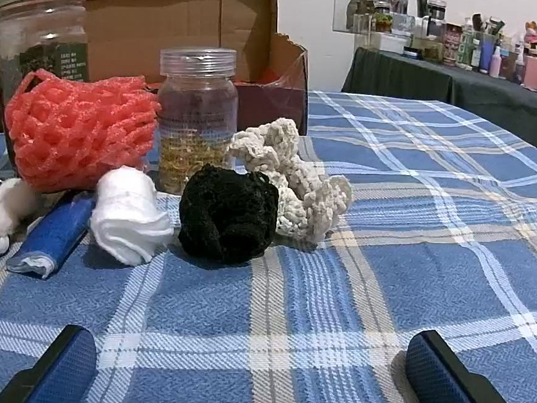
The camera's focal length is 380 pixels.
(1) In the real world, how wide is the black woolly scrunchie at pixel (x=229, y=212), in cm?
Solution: 3.9
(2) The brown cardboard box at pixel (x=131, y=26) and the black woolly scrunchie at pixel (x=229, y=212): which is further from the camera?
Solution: brown cardboard box
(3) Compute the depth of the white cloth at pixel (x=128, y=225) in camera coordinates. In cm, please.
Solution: 14.0
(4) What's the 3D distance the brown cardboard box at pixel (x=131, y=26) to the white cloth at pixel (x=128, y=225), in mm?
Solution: 449
